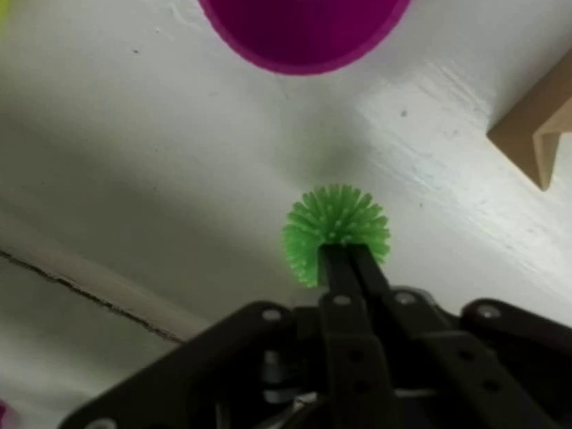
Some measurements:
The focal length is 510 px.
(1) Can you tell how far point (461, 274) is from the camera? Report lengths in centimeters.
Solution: 24.3
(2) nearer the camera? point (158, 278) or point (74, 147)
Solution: point (74, 147)
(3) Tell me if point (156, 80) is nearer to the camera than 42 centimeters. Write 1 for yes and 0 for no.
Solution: 1
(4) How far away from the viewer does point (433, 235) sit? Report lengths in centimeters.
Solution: 22.9
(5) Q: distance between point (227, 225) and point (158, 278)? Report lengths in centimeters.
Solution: 5.5
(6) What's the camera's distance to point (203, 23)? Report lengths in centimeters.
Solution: 17.4
